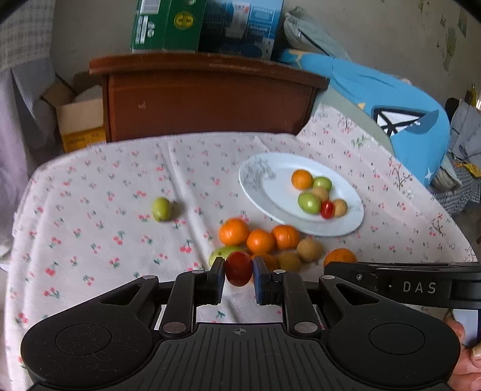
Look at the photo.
(1) Could you tell me the width of the lone green oval fruit at (161, 209)?
Solution: Roughly 2 cm.
(2) what's the real distance the lone green oval fruit at (161, 209) to the worktop at (99, 216)
Solution: ~9 cm
